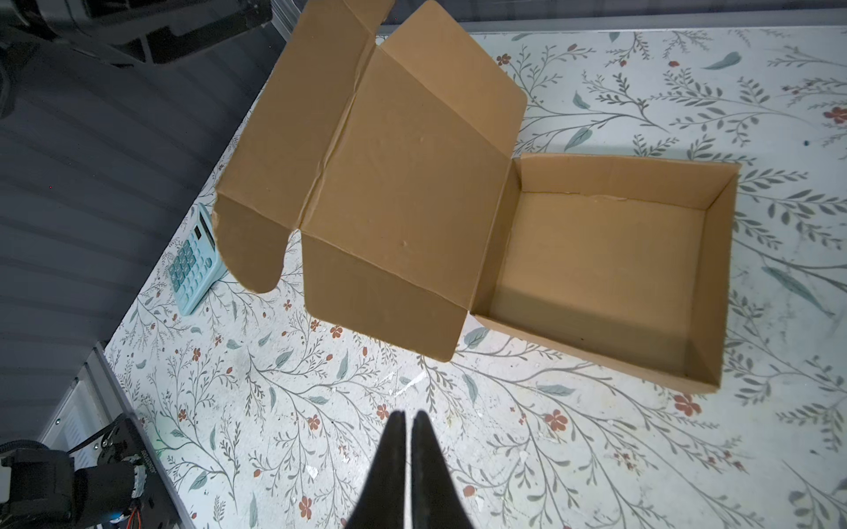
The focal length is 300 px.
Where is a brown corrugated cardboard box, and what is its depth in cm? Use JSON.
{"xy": [578, 250], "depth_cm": 27.5}
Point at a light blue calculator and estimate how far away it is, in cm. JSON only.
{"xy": [195, 269], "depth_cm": 48.5}
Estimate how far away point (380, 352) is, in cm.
33.1
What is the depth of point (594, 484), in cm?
22.5
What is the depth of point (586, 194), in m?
0.285
